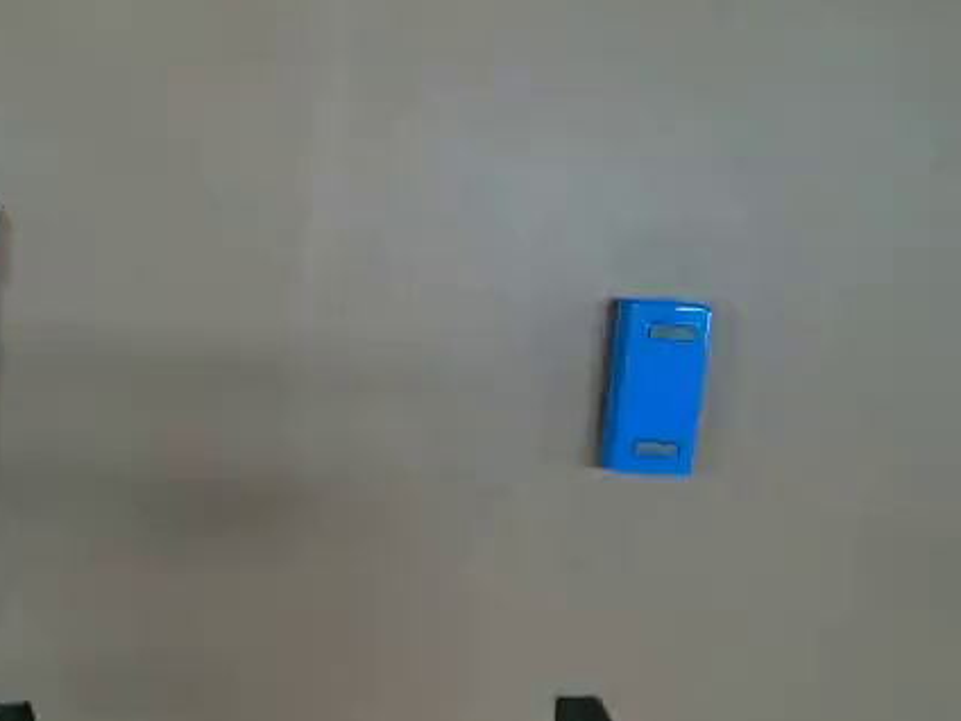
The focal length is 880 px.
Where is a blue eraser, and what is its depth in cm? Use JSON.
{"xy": [658, 334], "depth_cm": 53.3}
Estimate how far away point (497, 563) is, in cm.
59.0
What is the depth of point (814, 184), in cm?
55.0
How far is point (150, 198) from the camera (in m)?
0.567
